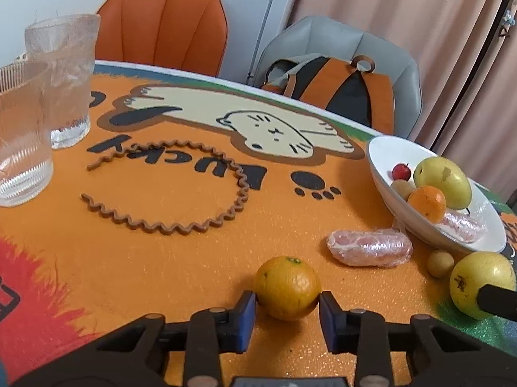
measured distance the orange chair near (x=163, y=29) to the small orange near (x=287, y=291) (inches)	39
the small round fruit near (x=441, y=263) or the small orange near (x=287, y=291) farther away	small round fruit
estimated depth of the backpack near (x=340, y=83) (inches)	26
